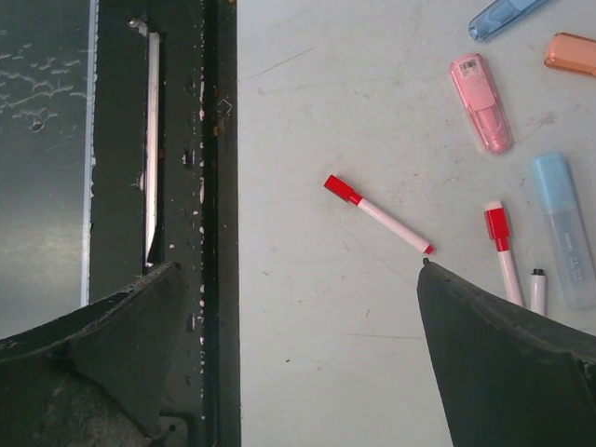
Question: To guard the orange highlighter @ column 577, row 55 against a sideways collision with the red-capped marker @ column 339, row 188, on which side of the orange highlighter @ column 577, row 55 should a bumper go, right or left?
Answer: Left

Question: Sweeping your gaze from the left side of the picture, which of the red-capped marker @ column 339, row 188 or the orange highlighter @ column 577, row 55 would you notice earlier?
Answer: The red-capped marker

